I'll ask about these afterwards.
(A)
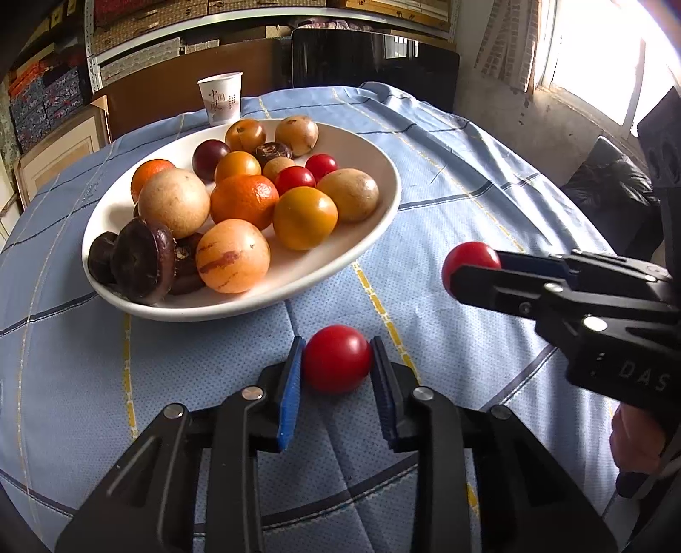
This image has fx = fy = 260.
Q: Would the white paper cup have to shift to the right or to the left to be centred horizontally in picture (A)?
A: right
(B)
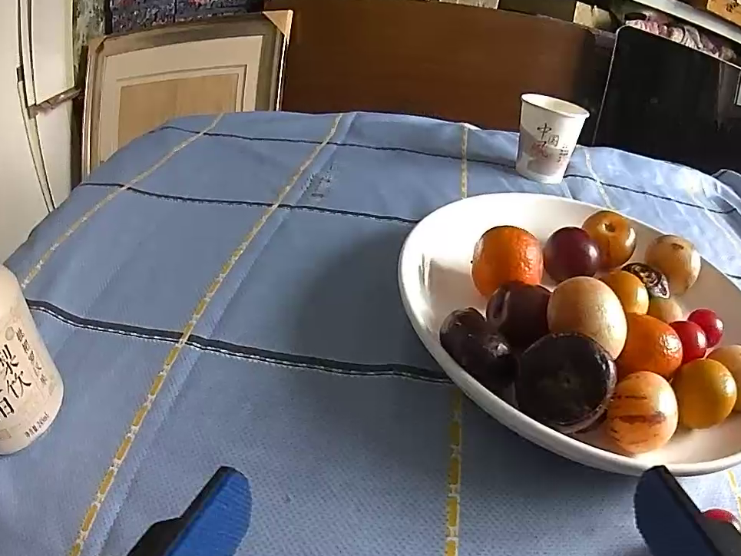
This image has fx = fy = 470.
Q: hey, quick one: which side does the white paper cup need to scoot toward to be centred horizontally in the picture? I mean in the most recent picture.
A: left
